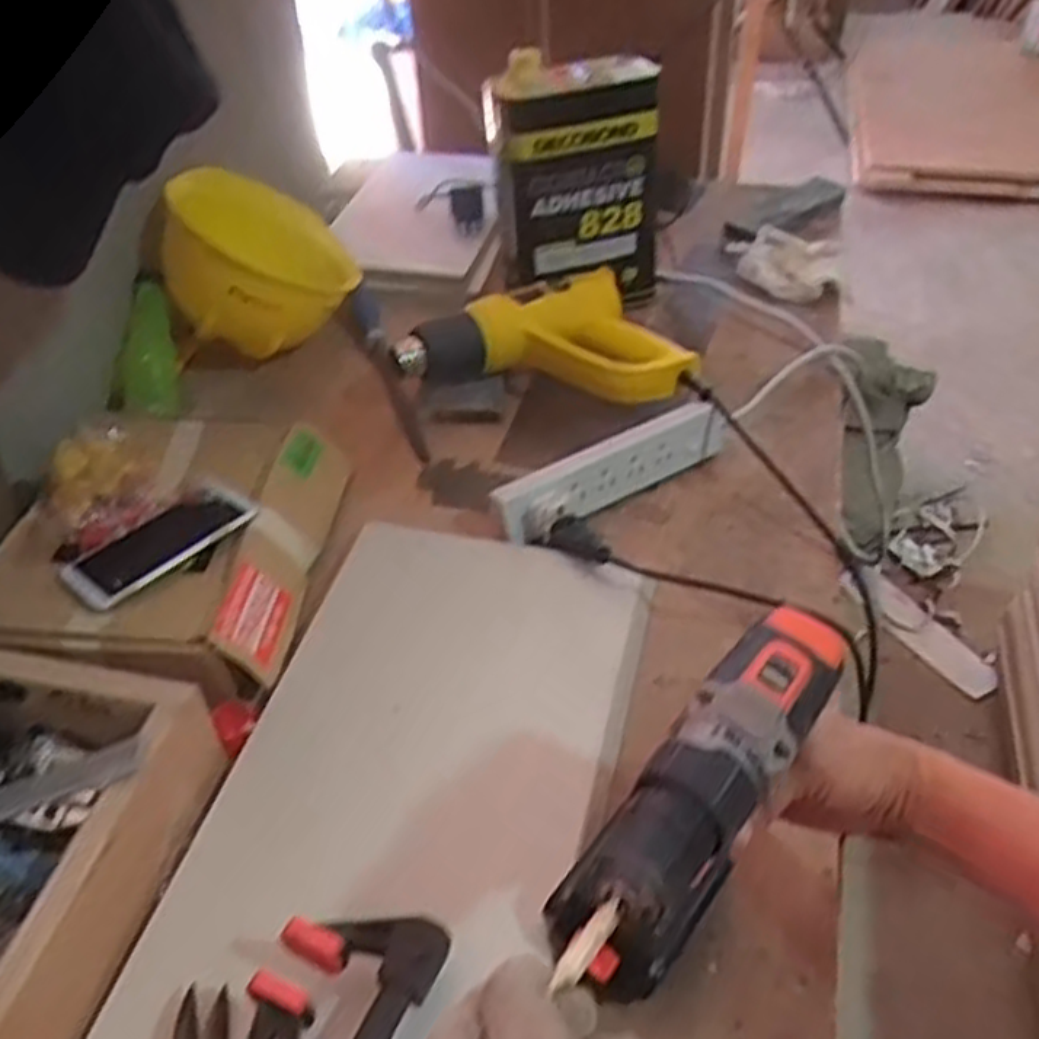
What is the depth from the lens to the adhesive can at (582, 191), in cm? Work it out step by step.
Edge pixels: (626, 55), (626, 302)
True size parallel to the image plane ≈ 27.0 cm
Size in the image = 302 - 55 = 247 px
Focal length ≈ 990 px
Distance = focal length * true size / size in the image = 990 * 27.0 / 247 = 108.2 cm
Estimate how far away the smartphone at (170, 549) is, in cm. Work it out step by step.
Edge pixels: (72, 594), (244, 497)
True size parallel to the image plane ≈ 15.4 cm
Size in the image = sqrt((244 - 72)^2 + (594 - 497)^2) = 197 px
Distance = focal length * true size / size in the image = 990 * 15.4 / 197 = 77.4 cm
